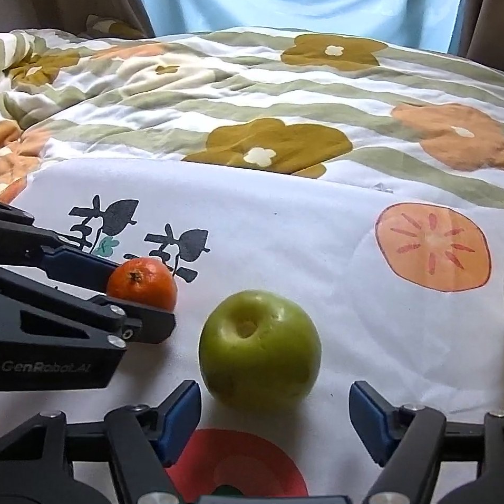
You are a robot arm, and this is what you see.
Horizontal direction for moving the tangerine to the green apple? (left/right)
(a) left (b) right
(b) right
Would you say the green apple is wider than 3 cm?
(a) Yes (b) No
(a) Yes
